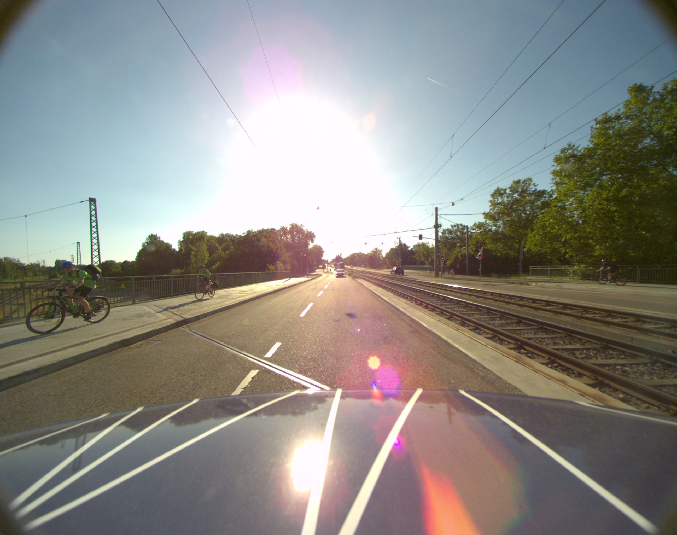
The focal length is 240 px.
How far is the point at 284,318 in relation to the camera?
8.22 m

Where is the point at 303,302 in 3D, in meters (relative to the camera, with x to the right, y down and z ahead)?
(-1.82, 1.65, 11.95)

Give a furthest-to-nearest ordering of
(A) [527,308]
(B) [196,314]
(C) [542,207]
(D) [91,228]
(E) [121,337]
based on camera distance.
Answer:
(C) [542,207] → (D) [91,228] → (A) [527,308] → (B) [196,314] → (E) [121,337]

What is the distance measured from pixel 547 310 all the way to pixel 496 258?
3473 centimetres

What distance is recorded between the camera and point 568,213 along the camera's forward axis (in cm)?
1889

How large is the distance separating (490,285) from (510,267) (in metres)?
17.4

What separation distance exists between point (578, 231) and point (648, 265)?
4.40 meters

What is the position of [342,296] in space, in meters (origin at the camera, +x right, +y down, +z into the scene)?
(0.12, 1.56, 13.85)

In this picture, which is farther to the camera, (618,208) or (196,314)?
(618,208)

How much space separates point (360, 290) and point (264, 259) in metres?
33.1

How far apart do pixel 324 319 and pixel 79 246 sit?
68.2m

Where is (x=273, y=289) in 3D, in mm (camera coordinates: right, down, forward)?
(-5086, 1492, 18255)

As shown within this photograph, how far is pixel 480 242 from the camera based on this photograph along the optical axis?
40.3m

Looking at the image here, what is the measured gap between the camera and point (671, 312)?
8.96 m

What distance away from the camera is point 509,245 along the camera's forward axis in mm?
41214

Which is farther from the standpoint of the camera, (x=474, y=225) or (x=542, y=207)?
(x=474, y=225)

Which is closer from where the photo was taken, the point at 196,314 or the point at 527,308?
the point at 196,314

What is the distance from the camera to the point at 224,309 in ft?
31.4

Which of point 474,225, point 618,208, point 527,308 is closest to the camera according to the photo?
point 527,308

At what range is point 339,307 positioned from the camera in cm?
1037

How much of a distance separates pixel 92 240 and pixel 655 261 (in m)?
40.9

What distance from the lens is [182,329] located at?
274 inches

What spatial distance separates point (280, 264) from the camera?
3852 centimetres
